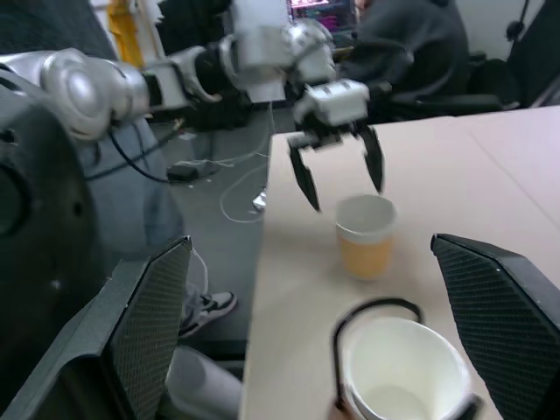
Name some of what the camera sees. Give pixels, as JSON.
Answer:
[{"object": "dark-clothed person", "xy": [411, 38]}]

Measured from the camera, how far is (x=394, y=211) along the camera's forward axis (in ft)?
1.22

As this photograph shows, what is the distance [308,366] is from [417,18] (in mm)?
1127

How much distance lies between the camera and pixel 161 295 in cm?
7.9

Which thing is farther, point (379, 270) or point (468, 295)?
point (379, 270)

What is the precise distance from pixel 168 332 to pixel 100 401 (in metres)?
0.02

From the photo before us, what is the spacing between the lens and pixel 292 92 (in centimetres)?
39.6

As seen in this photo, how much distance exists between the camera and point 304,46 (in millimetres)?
364

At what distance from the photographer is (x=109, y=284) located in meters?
0.07

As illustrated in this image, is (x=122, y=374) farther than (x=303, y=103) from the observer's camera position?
No

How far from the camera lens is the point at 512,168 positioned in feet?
1.83

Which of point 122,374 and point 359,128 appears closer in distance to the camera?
point 122,374

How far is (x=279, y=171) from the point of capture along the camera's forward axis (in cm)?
62.7

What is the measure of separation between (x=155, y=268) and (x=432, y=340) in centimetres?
20.9

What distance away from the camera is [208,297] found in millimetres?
1239

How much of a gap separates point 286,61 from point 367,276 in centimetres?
25.9

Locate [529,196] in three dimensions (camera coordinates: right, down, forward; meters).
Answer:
(0.370, -0.020, 0.495)

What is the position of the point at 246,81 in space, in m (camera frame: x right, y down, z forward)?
(-0.033, -0.147, 0.394)
